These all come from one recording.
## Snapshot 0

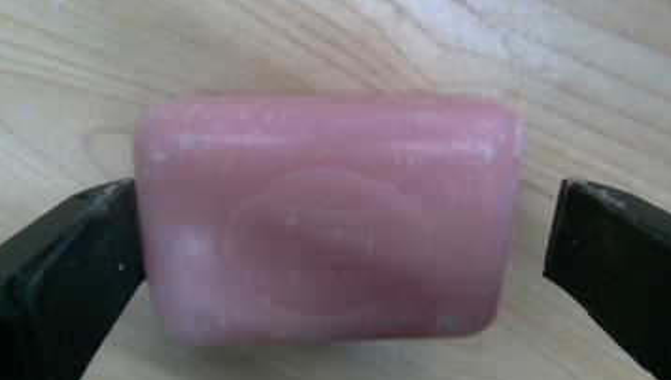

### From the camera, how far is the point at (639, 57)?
10.3 cm

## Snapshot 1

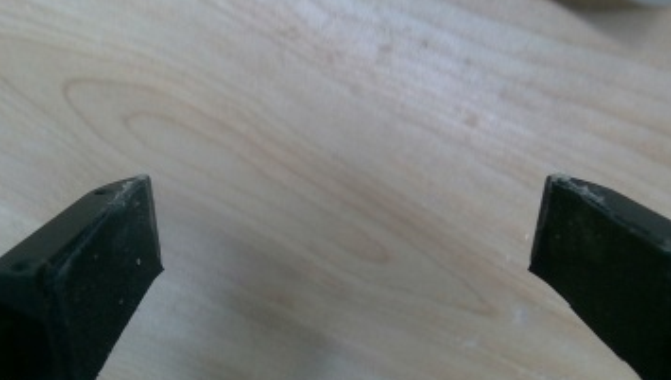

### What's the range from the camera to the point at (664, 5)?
14.6 cm

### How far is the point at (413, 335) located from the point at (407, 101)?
9.0 cm

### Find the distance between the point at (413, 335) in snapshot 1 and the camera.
16.3 cm

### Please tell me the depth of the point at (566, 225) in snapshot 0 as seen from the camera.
8.4 cm

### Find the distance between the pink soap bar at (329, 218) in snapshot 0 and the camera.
7.1 cm

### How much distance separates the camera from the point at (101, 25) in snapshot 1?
12.9 cm

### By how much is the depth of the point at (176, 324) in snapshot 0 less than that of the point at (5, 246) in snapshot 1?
6.2 cm

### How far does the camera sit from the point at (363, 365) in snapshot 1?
16.4 cm

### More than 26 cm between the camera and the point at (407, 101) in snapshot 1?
no

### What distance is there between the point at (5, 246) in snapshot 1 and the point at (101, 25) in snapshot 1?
8.4 cm

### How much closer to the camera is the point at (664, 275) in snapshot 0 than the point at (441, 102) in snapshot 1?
8.3 cm

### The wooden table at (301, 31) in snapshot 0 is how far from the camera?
9.6 cm

